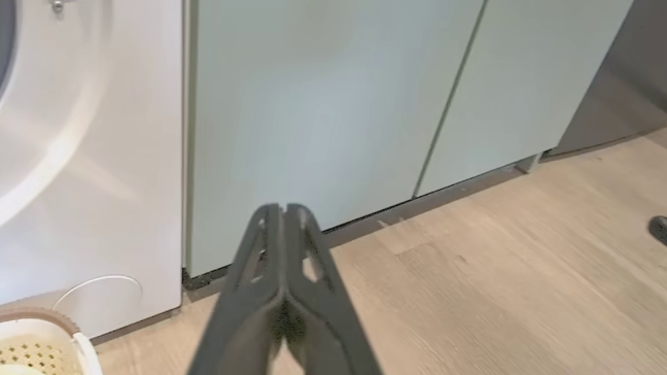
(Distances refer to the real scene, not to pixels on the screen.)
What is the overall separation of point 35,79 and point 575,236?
38.78 inches

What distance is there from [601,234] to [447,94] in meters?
0.524

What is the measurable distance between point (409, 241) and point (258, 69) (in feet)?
1.717

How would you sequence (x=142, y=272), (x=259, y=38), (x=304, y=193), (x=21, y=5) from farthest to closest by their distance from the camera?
(x=304, y=193), (x=142, y=272), (x=259, y=38), (x=21, y=5)

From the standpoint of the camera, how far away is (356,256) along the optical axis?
0.893 m

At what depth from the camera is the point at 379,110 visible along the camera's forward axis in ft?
2.251

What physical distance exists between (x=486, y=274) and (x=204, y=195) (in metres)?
0.547

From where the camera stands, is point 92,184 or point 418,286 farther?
point 418,286

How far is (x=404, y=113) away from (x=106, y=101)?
1.383 feet

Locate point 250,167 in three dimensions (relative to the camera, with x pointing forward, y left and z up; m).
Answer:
(0.604, 0.099, 0.024)

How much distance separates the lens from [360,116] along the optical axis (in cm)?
67.2

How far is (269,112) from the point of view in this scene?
0.565 meters

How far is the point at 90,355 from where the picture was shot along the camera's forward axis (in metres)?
0.471

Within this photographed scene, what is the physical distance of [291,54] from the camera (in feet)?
1.746

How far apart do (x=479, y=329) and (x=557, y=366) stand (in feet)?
0.386

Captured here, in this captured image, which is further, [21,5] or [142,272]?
[142,272]

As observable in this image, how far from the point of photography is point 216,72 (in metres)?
0.488

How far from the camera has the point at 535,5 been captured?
75.4 cm

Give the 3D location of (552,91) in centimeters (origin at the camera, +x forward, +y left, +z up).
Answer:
(96.7, -40.7, 18.0)

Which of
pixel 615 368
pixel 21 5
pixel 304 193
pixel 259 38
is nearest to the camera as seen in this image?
pixel 21 5

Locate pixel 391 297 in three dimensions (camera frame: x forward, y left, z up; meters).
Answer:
(0.838, -0.092, -0.174)

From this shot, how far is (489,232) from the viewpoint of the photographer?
1.009 meters

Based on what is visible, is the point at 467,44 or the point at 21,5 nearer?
the point at 21,5
